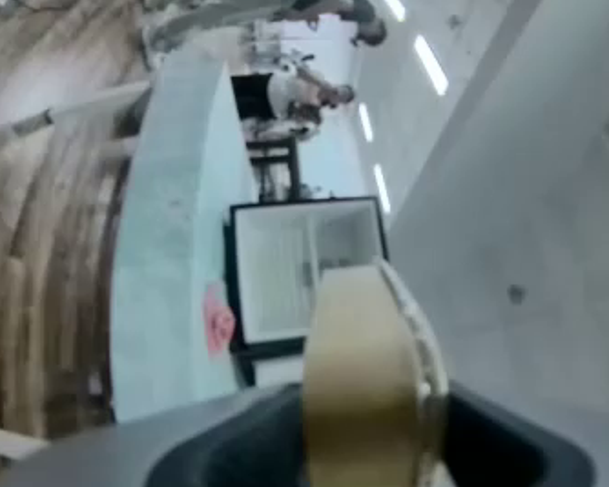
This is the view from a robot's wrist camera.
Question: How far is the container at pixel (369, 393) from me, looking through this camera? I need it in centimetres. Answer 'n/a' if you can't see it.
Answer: I'd say 8 cm.

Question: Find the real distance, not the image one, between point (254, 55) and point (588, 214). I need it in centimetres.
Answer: Best guess: 544 cm.

